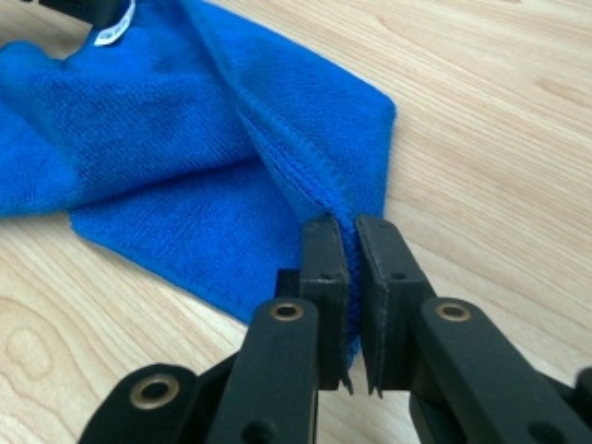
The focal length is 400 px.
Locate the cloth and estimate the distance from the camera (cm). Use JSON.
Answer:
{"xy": [148, 139], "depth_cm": 16.9}

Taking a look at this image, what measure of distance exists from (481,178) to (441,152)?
0.80 inches

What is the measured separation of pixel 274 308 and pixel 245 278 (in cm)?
7.7

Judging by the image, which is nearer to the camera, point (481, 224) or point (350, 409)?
point (350, 409)

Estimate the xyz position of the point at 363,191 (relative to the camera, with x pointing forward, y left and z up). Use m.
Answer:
(0.153, -0.026, 0.012)

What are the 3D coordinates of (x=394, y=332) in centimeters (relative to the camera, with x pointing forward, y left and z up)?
(7.5, -1.9, -2.1)

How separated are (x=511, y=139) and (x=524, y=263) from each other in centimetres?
5.8

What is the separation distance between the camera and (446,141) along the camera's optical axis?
171 mm

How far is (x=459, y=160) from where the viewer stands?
0.544 ft

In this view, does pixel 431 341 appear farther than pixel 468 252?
No

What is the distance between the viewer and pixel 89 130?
16.7 centimetres

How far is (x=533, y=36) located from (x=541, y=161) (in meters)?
0.082

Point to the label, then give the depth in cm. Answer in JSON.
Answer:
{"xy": [115, 28], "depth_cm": 23.6}

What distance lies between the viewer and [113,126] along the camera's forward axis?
167mm

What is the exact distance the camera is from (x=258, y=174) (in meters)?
0.174

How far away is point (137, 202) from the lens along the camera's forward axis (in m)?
0.174

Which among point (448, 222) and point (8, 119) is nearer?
point (448, 222)

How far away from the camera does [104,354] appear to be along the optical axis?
147 millimetres

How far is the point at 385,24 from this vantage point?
219 mm
